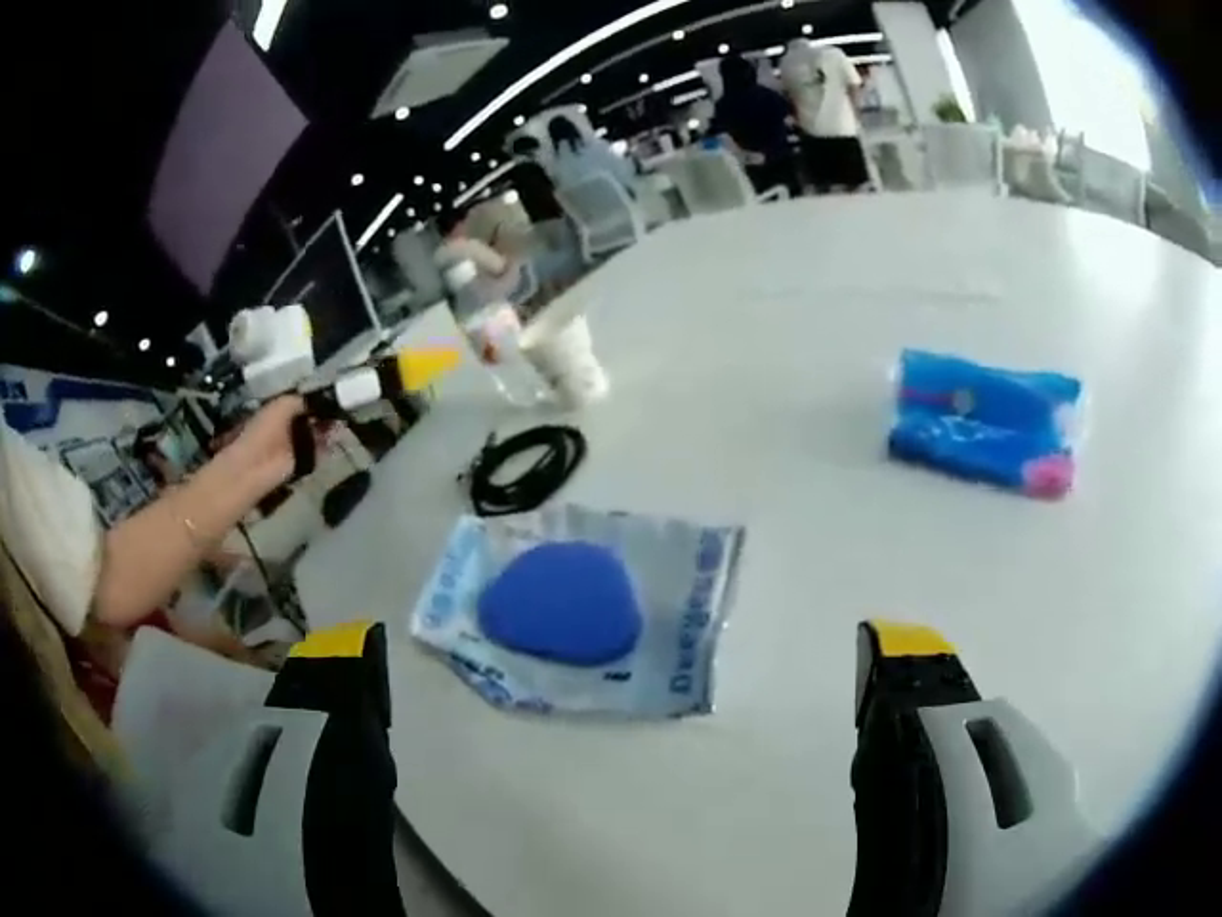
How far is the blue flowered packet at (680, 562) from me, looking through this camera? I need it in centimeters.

20

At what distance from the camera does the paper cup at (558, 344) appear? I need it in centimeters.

35

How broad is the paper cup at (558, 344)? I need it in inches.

2

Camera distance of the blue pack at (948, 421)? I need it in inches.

7

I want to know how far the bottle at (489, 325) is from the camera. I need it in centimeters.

39

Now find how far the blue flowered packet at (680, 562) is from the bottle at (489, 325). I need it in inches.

12

